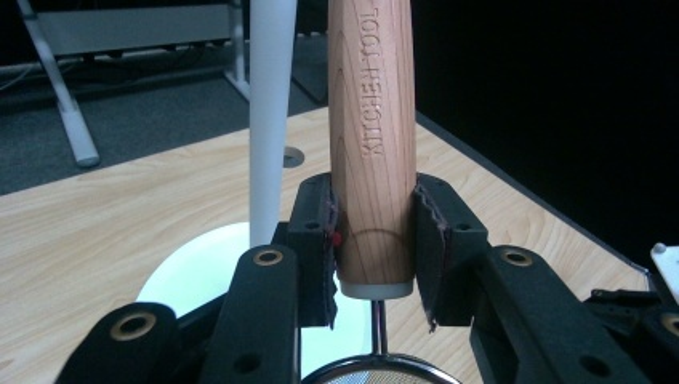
Which of the wooden handle seen at x=372, y=120 and the point at x=100, y=16 is at the front, depth-wise?
[A] the point at x=100, y=16
[B] the wooden handle seen at x=372, y=120
B
nearer the camera? the point at x=486, y=276 or the point at x=181, y=117
[A] the point at x=181, y=117
[B] the point at x=486, y=276
B
is the point at x=191, y=136 nearer to camera compared to the point at x=426, y=284
[A] Yes
[B] No
B
Let me know the depth of the point at x=29, y=93.
[A] 0.24 m
[B] 0.80 m
[C] 0.44 m
[D] 1.47 m
D
The point at x=151, y=15 — depth?
[A] 2.57 m
[B] 1.38 m
[C] 4.80 m
B
